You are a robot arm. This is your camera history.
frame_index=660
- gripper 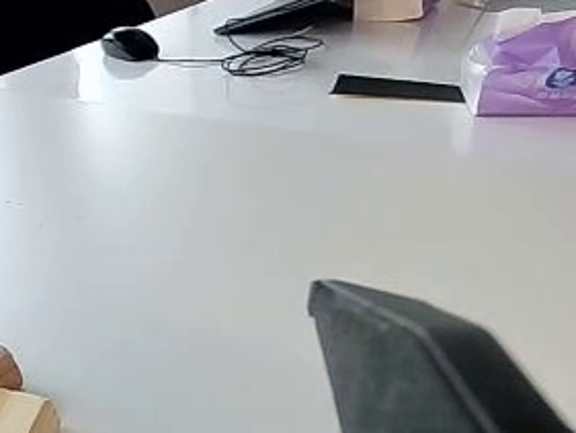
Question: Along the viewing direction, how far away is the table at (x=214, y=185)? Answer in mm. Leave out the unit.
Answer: 512

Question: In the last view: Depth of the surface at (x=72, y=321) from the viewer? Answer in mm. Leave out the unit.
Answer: 349

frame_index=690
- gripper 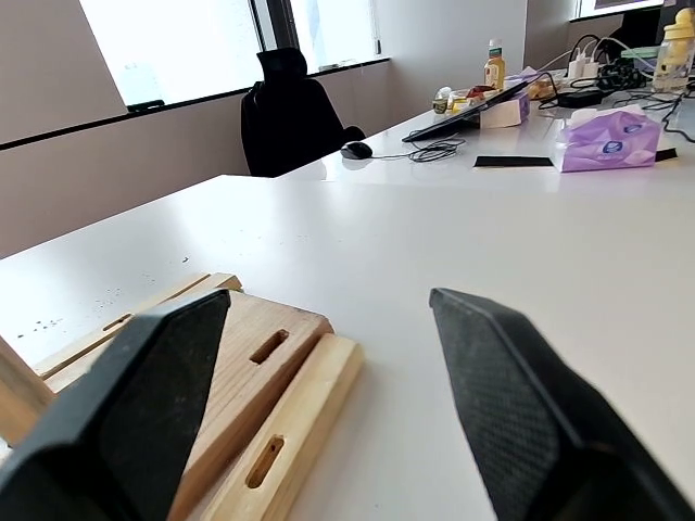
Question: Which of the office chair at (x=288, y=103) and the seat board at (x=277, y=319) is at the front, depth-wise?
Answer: seat board

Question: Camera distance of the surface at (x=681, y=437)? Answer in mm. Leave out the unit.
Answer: 178

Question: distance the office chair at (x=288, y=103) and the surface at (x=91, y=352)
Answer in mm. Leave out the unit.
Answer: 1516

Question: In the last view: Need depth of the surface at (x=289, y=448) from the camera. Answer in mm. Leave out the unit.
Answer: 194

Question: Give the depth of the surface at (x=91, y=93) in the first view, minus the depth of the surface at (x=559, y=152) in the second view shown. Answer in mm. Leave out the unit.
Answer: 223

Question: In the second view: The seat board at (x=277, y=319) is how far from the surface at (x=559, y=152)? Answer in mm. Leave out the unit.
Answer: 527

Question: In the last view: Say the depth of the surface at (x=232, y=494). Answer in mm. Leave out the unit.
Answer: 177

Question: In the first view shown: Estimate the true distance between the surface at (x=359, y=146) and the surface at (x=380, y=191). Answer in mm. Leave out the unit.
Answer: 90

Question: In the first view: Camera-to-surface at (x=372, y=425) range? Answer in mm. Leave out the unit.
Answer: 88

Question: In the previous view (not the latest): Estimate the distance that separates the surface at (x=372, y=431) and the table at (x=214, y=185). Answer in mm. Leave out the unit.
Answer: 434

